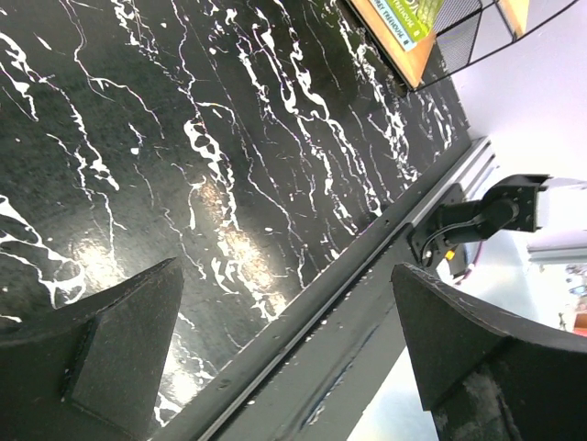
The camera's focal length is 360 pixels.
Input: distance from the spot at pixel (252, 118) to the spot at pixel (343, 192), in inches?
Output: 5.7 inches.
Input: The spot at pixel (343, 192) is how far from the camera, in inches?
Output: 17.5 inches.
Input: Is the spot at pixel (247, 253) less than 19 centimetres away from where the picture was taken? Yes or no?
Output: No.
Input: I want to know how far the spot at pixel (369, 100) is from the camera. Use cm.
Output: 50.7 centimetres.
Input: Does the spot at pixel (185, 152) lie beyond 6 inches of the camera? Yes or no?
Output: Yes.
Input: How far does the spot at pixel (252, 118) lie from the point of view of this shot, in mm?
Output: 371 millimetres.
